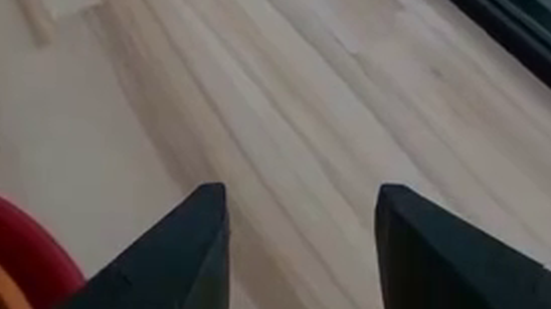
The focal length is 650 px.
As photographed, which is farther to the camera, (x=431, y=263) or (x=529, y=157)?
(x=529, y=157)

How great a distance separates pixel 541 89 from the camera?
48.3 centimetres

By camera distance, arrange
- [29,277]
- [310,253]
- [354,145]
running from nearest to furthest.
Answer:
[29,277] < [310,253] < [354,145]

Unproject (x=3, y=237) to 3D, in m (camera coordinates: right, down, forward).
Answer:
(-0.114, 0.035, 0.268)

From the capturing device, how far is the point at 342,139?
444 mm

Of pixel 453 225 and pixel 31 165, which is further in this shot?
pixel 31 165

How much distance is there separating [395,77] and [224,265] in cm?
40.8

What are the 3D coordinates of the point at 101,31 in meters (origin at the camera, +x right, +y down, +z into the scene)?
(-0.136, -0.097, 0.493)

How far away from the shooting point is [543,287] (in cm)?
7.2

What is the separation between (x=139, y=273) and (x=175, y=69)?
41.3cm

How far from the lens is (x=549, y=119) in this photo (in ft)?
1.525

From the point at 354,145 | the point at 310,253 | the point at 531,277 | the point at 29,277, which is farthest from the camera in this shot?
the point at 354,145

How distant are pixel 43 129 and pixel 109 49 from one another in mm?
86

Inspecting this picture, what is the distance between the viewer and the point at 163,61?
1.569 feet

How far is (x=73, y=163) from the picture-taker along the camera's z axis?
418 millimetres

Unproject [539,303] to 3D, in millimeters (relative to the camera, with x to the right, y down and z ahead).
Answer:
(26, 15, 68)

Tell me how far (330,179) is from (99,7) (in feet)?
0.782

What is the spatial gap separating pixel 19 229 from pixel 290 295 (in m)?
0.165

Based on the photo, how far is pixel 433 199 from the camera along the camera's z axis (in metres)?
0.420

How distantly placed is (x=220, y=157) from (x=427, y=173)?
0.443 feet

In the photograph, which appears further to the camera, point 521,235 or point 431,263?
point 521,235

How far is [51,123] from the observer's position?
0.437 metres

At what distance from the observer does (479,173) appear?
0.434 meters
